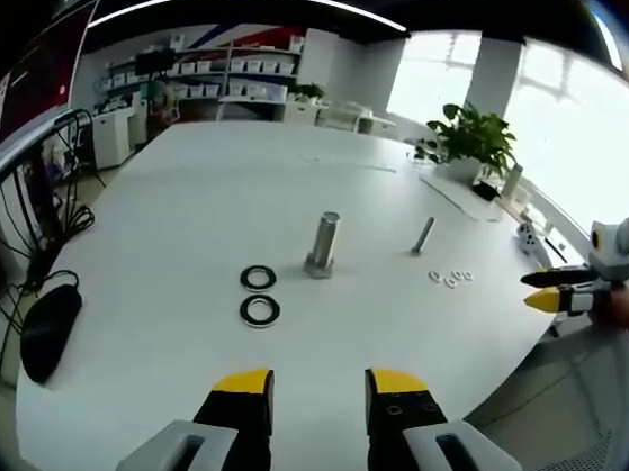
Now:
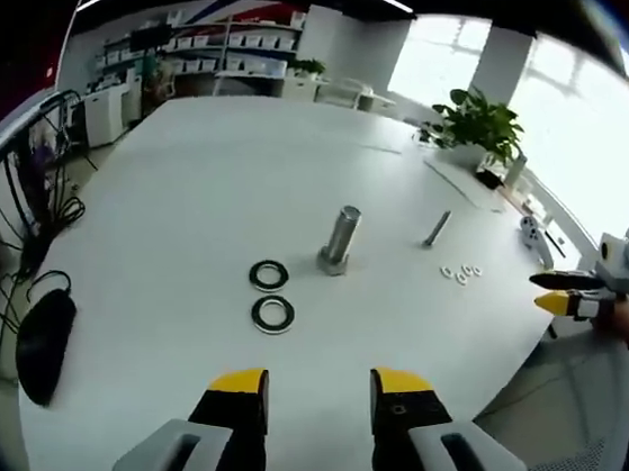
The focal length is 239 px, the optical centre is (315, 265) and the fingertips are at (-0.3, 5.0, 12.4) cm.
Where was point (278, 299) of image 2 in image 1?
[264, 298]
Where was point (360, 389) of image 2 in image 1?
[355, 390]
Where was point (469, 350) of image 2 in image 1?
[461, 350]
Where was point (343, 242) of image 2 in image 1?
[326, 246]
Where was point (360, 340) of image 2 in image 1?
[345, 337]
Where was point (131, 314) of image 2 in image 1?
[131, 310]
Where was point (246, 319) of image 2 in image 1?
[235, 316]
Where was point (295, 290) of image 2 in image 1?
[281, 290]
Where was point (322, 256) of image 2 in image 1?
[308, 262]
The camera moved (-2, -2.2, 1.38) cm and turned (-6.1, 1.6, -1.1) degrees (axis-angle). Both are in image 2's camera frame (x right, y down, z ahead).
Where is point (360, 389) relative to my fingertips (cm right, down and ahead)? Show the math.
Match in image 1: (355, 390)
Lens distortion: too large to triangulate
Depth ≈ 16.5 cm
Right of the camera ≈ 3.5 cm
Down from the camera ≈ 9.6 cm
Offset = (right, down, depth) - fingertips = (3.5, 9.6, 16.5) - (-0.3, 5.0, 12.4) = (3.8, 4.6, 4.1) cm
Between the fingers? no
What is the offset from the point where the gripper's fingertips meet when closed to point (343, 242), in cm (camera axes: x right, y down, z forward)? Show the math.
Match in image 1: (326, 246)
Lens distortion: small
With the camera's turn undone = (326, 246) rotated by (6.1, -1.6, 1.1) degrees = (320, 220)
Parallax in x = 320 - 343 = -23 px
Pixels from centre = 320 - 315 = 5 px
Depth = (focal length * move right - pixels from centre * move ahead) / parallax = (239 * (-2) - 5 * 1.38) / (-23) = (-478 - 6.9) / (-23) = -484.9 / (-23) = 21.1 cm
Right of the camera = (x - centre x) * depth / focal length = (343 - 315) * 21.1 / 239 = 2.5 cm
Down from the camera = (y - centre y) * depth / focal length = (242 - 265) * 21.1 / 239 = -2.0 cm
Offset = (right, down, depth) - fingertips = (2.5, -2.0, 21.1) - (-0.3, 5.0, 12.4) = (2.8, -7.0, 8.7) cm
Between the fingers? no
